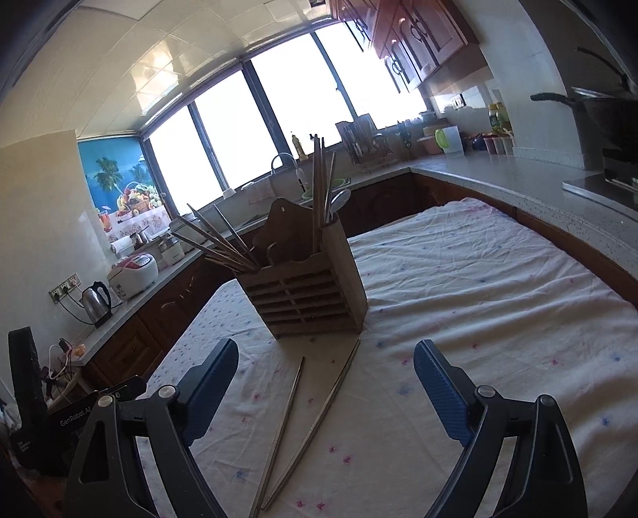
(1) How far is point 171,275 from me, looking through this camera in m?
Solution: Around 1.224 m.
(2) Estimate depth: the slatted wooden utensil holder at 306,290. (Unit: m)
Solution: Around 0.297 m.
(3) Tell me whether point 176,94 is closer to the camera than point 514,385. Return a boolean.
Solution: False
(4) Camera-to-point 497,381 range in m?
Solution: Around 0.159 m.
(5) Do you think point 314,202 or point 306,155 is closer to the camera?
Solution: Point 314,202.
(6) Point 488,242 is how far from the camera in m?
Solution: Around 0.352 m.
(7) Please estimate how far point 306,155 lies from the slatted wooden utensil holder at 306,290. (Unit: m)
Solution: Around 1.727 m.
